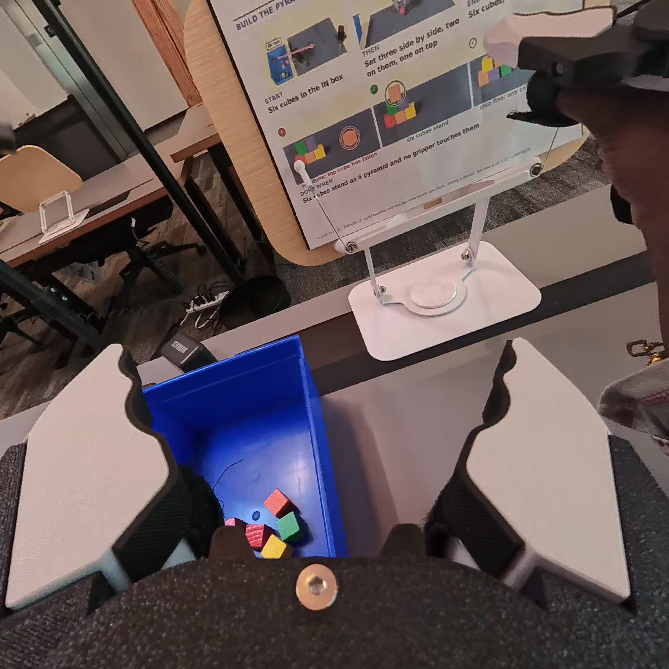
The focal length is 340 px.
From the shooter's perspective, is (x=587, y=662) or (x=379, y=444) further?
(x=379, y=444)

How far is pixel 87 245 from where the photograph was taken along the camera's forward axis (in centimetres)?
156.6

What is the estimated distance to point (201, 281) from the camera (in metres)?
2.129

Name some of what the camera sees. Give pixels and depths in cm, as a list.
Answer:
- grey worktop [395,426]: 38.6 cm
- darker red wooden cube [259,536]: 32.5 cm
- white metal stand [446,298]: 47.6 cm
- open blue plastic bin [262,386]: 42.2 cm
- green wooden cube [289,527]: 32.3 cm

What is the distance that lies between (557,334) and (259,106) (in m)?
0.386

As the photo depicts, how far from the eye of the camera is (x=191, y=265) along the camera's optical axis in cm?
232.1

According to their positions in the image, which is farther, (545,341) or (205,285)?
(205,285)

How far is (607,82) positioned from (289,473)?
0.393 meters

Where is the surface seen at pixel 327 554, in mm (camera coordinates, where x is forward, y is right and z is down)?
(318, -8, 210)

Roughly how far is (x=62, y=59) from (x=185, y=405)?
595.4 cm

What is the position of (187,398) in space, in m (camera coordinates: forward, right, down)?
(0.415, -0.184, 0.082)

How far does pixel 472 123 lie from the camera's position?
0.331 metres

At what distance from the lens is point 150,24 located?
1860 millimetres

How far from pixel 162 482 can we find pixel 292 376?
1.160ft

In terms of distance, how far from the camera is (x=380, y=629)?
0.144 ft

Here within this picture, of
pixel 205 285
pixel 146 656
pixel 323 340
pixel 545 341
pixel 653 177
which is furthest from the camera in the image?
pixel 205 285

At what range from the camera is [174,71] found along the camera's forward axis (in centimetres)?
195.7

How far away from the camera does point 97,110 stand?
446.4cm
